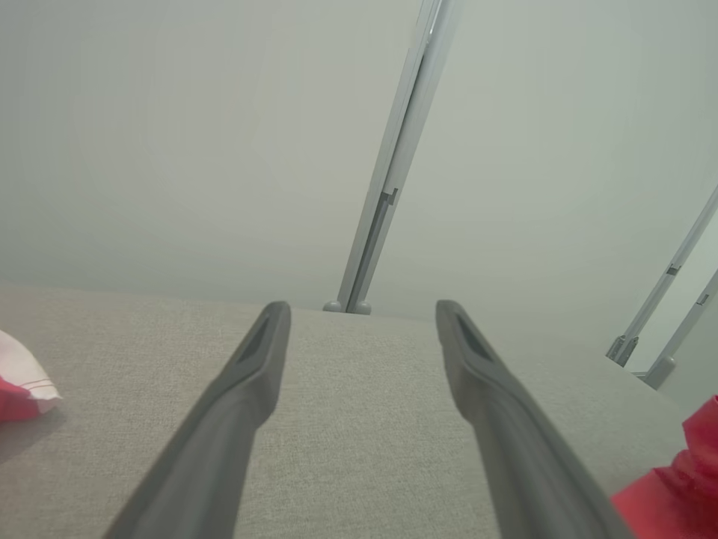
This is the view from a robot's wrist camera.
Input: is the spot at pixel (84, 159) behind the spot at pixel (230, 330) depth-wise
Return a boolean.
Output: true
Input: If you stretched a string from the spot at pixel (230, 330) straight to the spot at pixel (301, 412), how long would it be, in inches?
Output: about 5.1in
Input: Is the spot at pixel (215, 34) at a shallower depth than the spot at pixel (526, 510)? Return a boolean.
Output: false
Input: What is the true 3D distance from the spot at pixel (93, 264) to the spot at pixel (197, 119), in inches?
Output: about 11.3in
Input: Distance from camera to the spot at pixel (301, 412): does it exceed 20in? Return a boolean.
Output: false
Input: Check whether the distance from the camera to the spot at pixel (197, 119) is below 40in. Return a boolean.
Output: true
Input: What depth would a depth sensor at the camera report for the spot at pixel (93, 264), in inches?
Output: about 23.3in
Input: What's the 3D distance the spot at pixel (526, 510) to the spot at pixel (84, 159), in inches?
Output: about 26.2in
